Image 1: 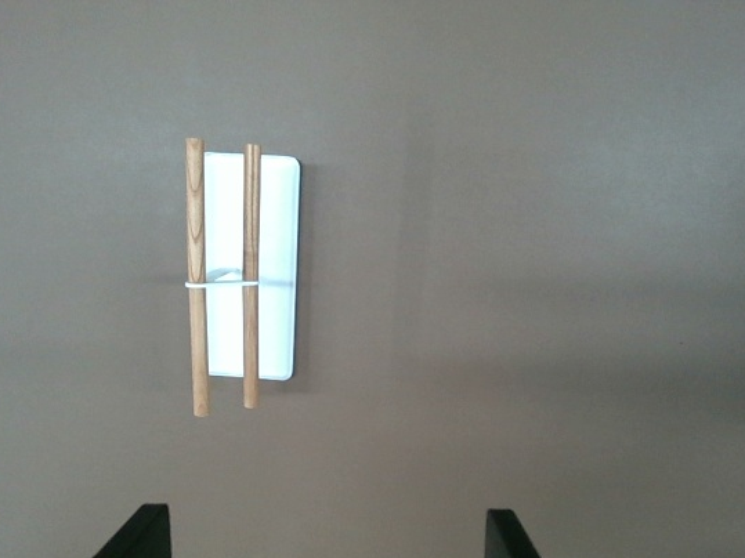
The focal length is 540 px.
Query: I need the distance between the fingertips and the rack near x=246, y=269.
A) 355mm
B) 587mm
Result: A
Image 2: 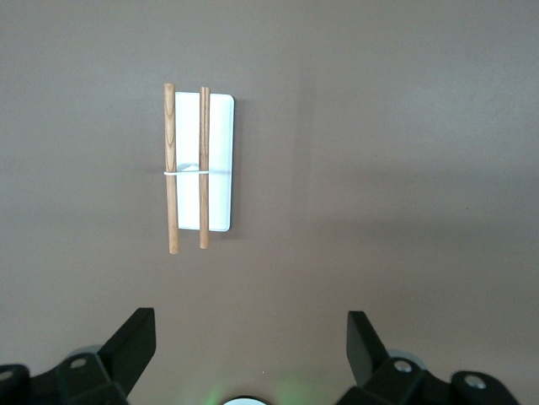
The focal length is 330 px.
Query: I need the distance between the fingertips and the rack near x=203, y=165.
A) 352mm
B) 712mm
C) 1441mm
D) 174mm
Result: A
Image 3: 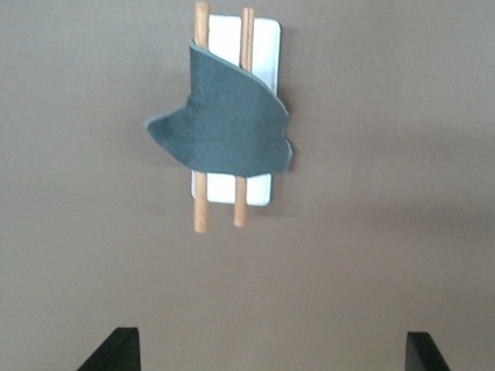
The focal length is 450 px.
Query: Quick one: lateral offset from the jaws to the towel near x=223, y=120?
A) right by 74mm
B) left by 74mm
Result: B
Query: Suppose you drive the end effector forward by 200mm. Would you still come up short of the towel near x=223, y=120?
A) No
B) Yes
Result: B
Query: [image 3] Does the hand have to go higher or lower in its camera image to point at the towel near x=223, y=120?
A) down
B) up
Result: B
